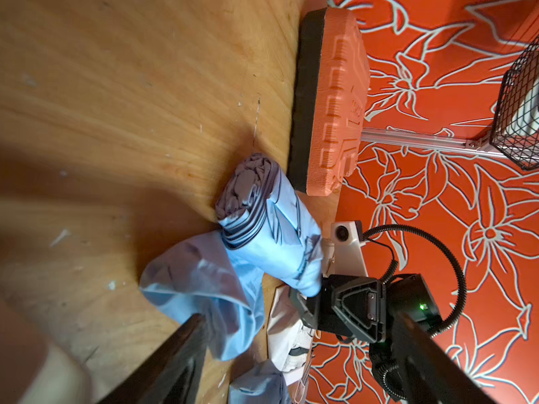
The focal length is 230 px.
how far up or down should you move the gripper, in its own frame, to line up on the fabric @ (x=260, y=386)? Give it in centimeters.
down: 17.9cm
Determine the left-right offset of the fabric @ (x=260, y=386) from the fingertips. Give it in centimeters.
left: 4.0cm
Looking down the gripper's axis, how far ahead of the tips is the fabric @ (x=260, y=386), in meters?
0.062m
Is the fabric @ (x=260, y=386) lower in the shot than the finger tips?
yes
